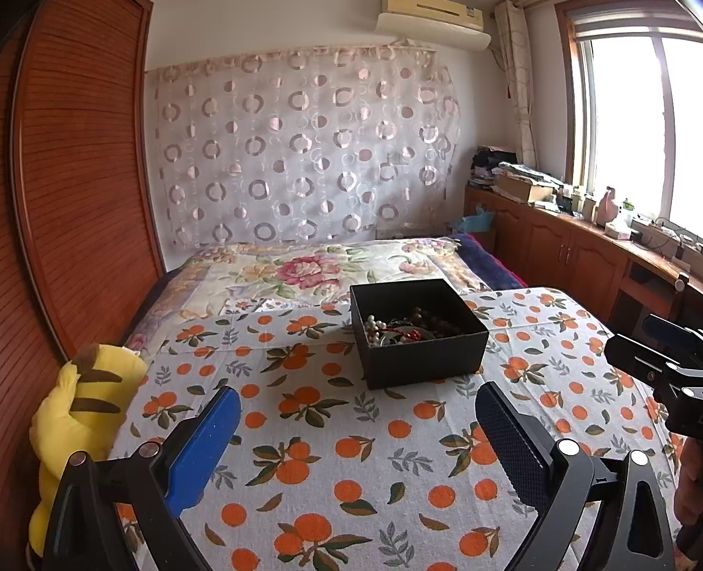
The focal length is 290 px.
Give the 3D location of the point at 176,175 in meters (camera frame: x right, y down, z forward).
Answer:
(-1.290, -0.830, 1.794)

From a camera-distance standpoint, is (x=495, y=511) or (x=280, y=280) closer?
(x=495, y=511)

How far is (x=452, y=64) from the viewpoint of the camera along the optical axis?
1.736 m

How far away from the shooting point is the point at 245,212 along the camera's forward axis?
2.031m

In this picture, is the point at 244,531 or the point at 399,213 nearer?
the point at 244,531

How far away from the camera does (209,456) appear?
0.077 metres

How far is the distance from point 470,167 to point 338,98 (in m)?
1.171

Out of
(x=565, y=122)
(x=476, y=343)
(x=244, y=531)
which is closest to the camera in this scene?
(x=244, y=531)

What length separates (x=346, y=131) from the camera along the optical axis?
1901 mm

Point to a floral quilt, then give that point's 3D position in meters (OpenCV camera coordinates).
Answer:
(312, 271), at (-0.164, -0.059, 1.216)

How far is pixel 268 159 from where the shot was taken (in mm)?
1898

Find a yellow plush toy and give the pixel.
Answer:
(80, 405)

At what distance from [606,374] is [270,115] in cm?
218.3

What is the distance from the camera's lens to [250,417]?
25.4 centimetres

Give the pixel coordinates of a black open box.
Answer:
(419,333)

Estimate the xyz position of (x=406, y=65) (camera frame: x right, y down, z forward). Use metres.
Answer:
(0.389, -1.651, 1.709)

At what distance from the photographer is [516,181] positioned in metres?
1.623

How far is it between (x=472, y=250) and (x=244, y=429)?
1367 mm

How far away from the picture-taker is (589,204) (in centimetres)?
128.0

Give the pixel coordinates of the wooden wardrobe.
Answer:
[73,195]

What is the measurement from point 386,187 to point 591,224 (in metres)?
1.457
